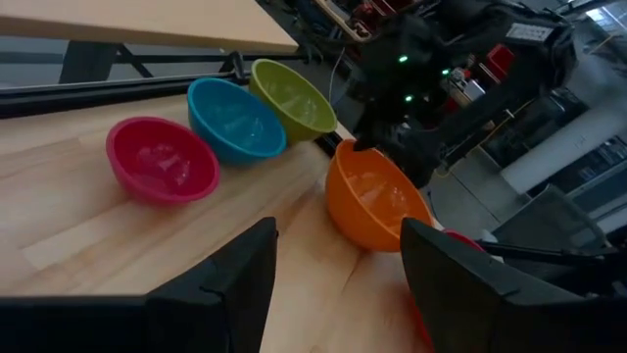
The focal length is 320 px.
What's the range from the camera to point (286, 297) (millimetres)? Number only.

381

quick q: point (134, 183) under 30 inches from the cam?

yes

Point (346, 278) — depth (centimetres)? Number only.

46.8

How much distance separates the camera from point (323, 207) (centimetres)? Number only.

55.2

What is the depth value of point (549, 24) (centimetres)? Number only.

44.3

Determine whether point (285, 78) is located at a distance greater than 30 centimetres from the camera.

yes

